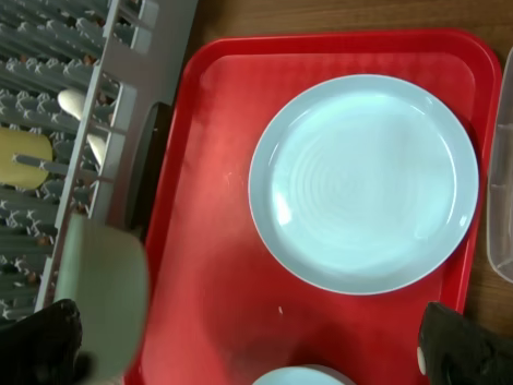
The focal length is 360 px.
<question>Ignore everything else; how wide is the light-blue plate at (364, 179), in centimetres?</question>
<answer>About 18.5 centimetres.</answer>
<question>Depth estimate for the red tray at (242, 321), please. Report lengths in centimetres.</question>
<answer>I'd estimate 33.9 centimetres.</answer>
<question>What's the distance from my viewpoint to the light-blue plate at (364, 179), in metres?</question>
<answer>The camera is 0.307 metres from the light-blue plate at (364, 179).</answer>
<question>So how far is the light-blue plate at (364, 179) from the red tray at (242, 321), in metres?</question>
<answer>That's roughly 0.174 metres.</answer>
